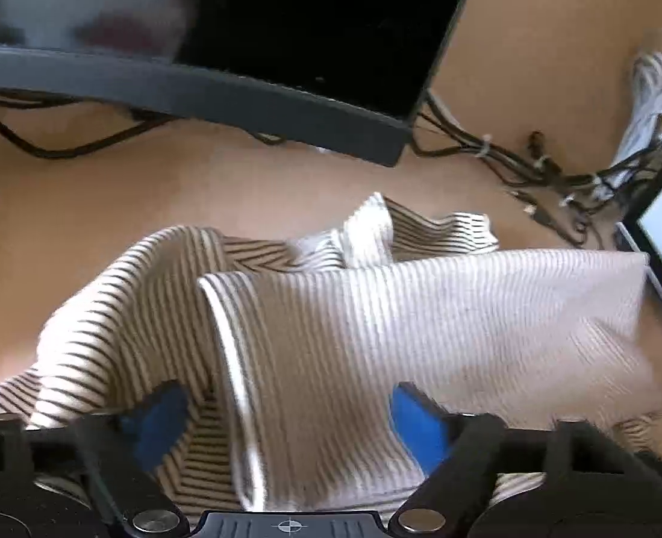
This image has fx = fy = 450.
Prompt: Camera distance of the tan desk @ (58, 220)?
Response: 19.4cm

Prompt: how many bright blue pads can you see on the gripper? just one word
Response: two

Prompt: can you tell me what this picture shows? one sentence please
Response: a crumpled striped cloth lies on a tan desk in front of a gripper, with a black monitor and some tangled cables behind it.

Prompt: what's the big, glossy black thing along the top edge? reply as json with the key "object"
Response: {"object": "monitor"}

Prompt: Can you tell how far point (605, 247) is from the camera?
Response: 39.4cm

